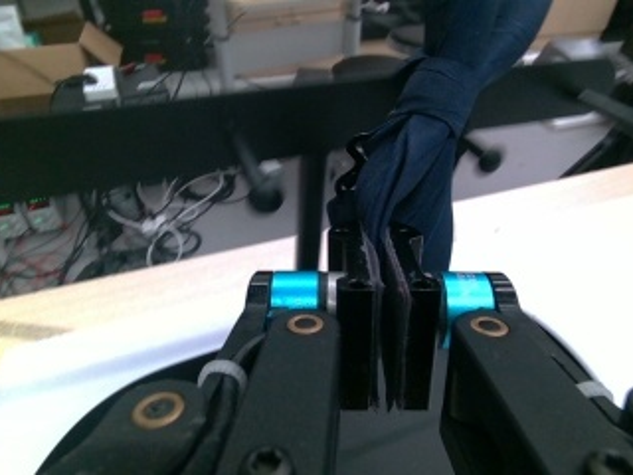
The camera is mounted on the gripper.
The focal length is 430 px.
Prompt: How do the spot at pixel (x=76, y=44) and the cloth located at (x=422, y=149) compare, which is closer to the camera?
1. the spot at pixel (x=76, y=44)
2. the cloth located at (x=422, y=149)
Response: 2

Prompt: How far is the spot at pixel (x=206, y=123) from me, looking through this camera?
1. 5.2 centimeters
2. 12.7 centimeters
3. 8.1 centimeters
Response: 2

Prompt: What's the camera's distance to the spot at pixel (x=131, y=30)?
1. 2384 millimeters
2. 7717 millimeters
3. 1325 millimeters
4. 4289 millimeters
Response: 1

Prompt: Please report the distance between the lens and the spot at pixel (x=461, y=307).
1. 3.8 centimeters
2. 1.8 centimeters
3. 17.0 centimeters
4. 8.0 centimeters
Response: 4

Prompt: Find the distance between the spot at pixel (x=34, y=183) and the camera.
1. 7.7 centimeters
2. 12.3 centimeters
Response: 2

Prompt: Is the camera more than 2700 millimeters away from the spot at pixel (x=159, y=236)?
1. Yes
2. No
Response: 2

